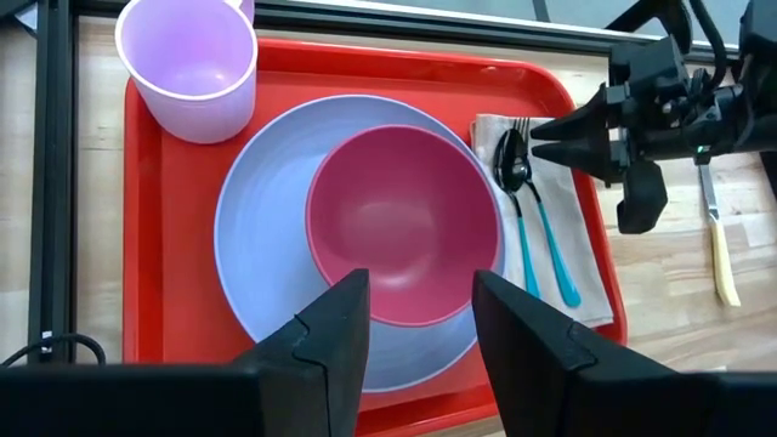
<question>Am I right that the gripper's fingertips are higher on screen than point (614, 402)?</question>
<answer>yes</answer>
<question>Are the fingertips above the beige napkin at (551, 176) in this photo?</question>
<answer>no</answer>
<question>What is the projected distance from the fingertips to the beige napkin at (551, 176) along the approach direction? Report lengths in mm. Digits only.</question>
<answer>335</answer>
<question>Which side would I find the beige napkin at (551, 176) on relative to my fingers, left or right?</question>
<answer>right</answer>
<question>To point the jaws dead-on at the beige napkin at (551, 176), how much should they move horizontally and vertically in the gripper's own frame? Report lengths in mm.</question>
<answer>right 169; down 47</answer>
